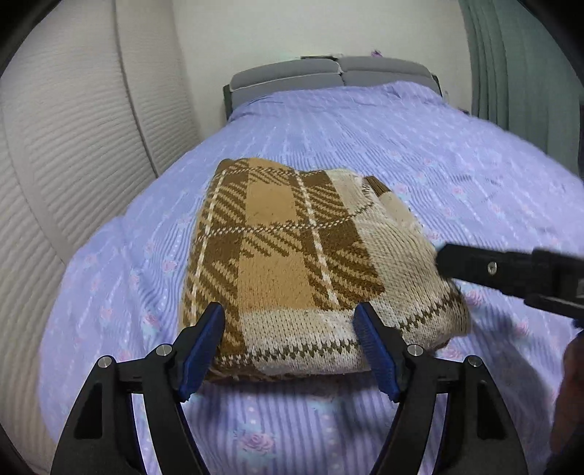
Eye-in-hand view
Question: Is the surface at [314, 180] farther from the camera than the purple flowered bedspread @ [402, 146], or is it the other way around?
Answer: It would be the purple flowered bedspread @ [402, 146].

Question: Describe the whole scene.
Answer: A brown and cream checked knit item lies on a bed with a light purple flowered cover. A padded grey headboard stands against a pale wall, with a grey-green curtain at the right. Black gripper parts show at the bottom of the picture.

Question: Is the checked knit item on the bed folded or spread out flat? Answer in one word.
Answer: Folded

Question: In three-dimensional space, how far apart are the folded knit sweater @ [292, 256] and the surface at [427, 137] in inches?
Answer: Looks like 20.8 inches.

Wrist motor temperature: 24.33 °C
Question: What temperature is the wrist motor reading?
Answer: The wrist motor is reading 24.33 °C.

Question: Say the depth of the folded knit sweater @ [292, 256]. Use inches.
Answer: It's roughly 5.7 inches from the lens.

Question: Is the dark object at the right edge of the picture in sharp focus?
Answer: No, the dark object at the right edge is blurry.

Question: how far away is the grey headboard @ [329, 73] from the purple flowered bedspread @ [402, 146]
Use inches.
Answer: It comes to 60.1 inches.

